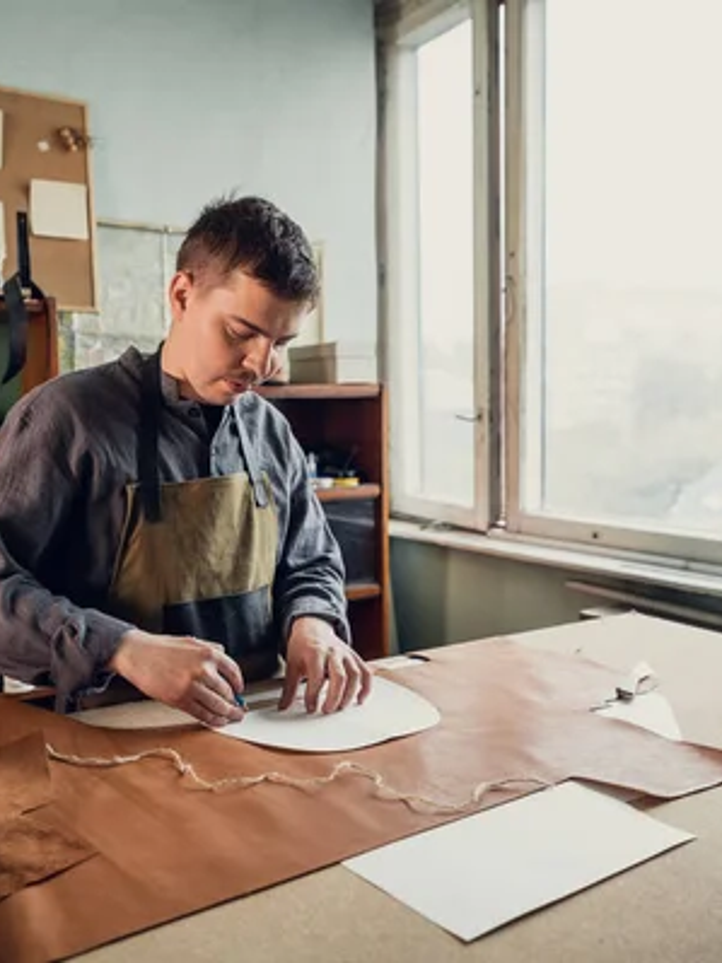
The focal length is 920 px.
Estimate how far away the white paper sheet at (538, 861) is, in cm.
85.9
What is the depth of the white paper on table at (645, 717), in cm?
126.3
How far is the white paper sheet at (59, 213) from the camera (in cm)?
286.2
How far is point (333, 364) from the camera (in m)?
2.980
